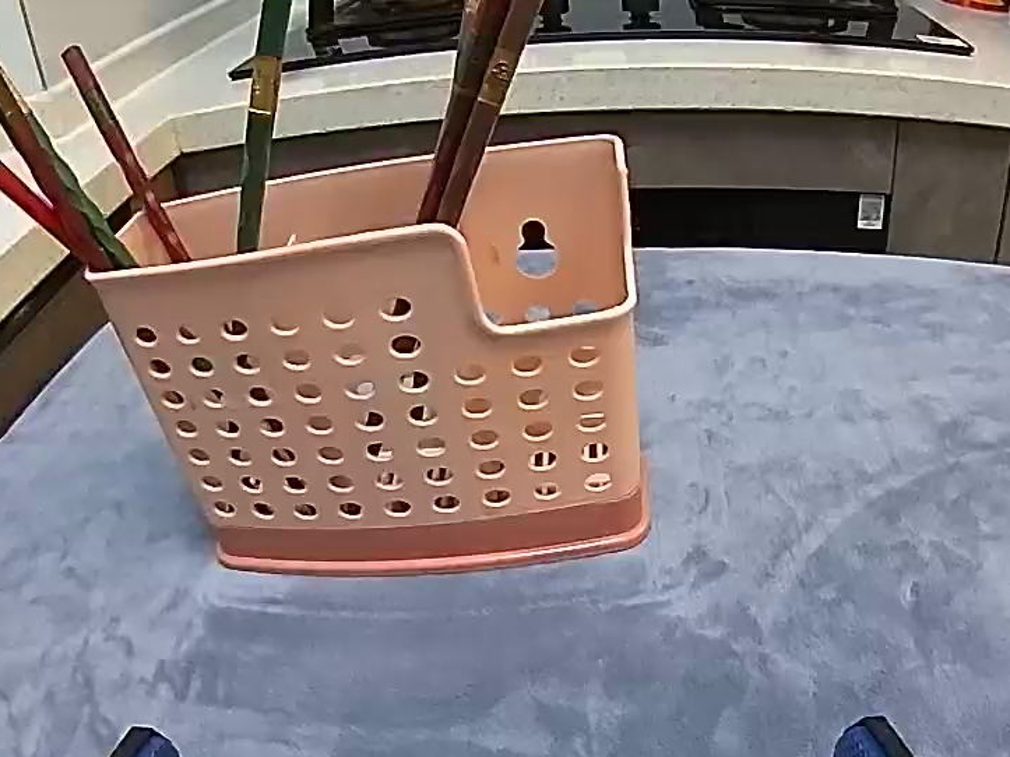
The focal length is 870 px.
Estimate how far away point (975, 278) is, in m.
0.46
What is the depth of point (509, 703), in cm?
29.0
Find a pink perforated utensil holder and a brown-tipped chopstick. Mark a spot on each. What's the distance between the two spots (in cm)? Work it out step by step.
Pink perforated utensil holder: at (369, 393), depth ≈ 28.8 cm
Brown-tipped chopstick: at (524, 2), depth ≈ 20.0 cm
Offset across the image ≈ 10.7 cm
Depth offset = 28.8 - 20.0 = 8.8 cm
Straight-line distance = √(offset across the image² + depth offset²) = √(10.7² + 8.8²) = 13.9 cm
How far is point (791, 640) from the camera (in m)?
0.29
